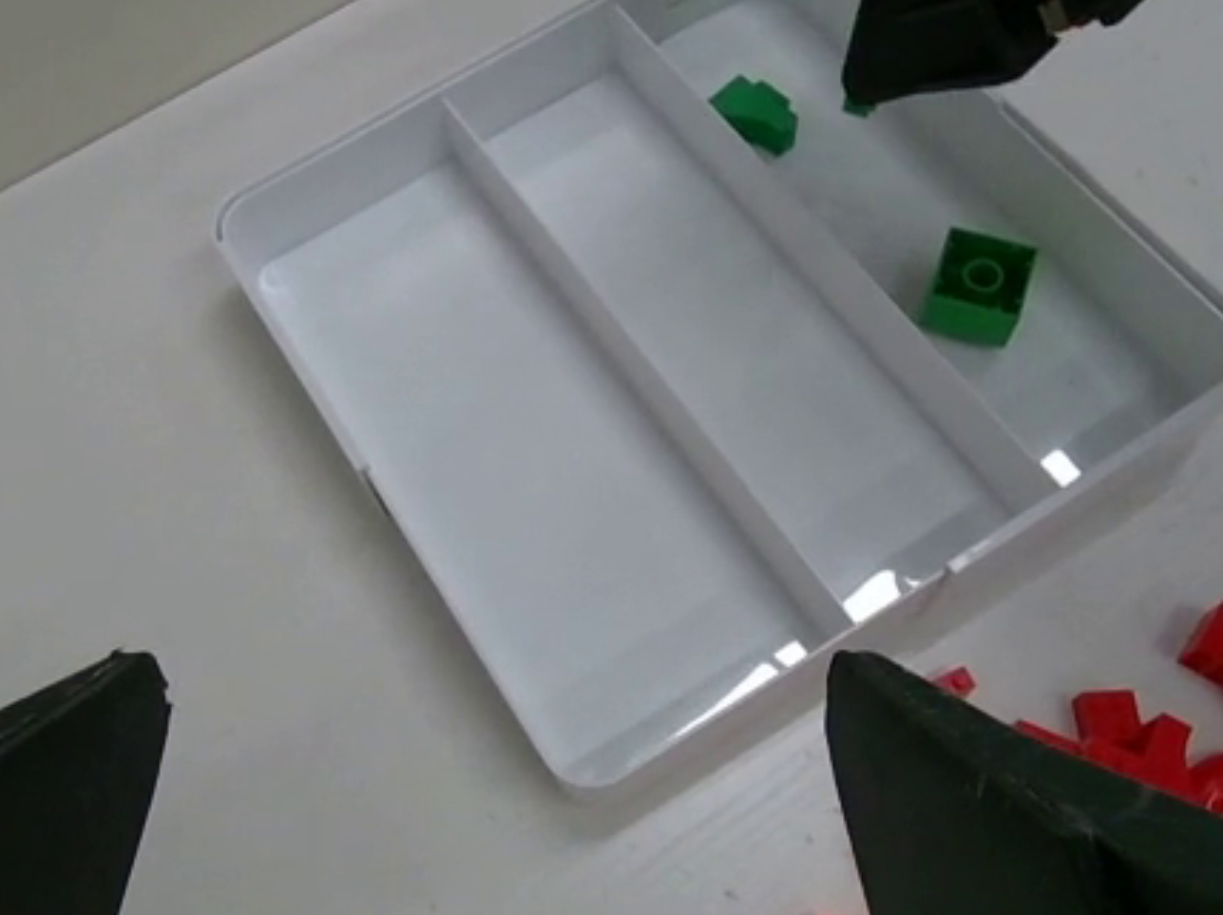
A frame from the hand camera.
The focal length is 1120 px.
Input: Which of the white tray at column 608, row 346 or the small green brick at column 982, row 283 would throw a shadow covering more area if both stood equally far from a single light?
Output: the white tray
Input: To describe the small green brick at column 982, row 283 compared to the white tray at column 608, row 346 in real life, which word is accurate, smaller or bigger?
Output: smaller
